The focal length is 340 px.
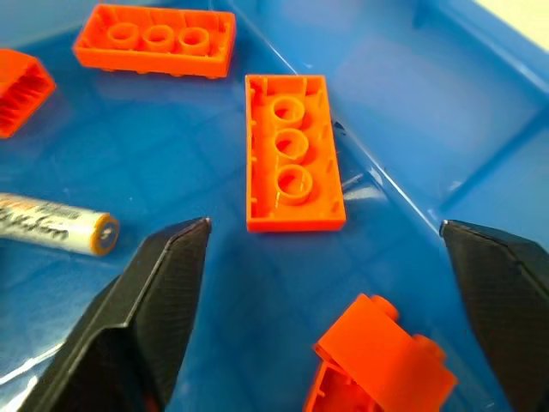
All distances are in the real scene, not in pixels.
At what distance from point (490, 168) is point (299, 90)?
0.231ft

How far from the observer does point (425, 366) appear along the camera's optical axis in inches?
3.32

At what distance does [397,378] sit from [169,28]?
0.14 metres

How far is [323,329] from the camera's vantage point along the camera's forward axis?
0.331ft

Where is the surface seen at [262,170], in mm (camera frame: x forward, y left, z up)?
(115, 2, 12)

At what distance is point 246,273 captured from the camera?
4.23 inches

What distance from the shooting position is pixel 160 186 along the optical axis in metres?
0.12

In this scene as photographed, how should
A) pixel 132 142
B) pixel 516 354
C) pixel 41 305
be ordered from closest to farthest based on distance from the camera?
pixel 516 354 → pixel 41 305 → pixel 132 142

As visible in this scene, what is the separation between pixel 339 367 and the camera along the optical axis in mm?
86

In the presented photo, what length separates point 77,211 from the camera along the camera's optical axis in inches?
4.01

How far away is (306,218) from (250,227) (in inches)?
0.70

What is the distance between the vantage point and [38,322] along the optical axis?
0.320 feet

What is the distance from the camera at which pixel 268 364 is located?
95 millimetres

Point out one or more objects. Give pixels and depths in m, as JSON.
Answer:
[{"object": "upturned orange brick", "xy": [292, 150], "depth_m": 0.119}]

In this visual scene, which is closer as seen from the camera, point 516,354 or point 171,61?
point 516,354

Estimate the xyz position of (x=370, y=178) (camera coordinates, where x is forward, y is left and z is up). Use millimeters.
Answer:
(126, -37, 10)

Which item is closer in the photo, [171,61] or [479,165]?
[479,165]

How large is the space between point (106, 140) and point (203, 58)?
0.161 feet
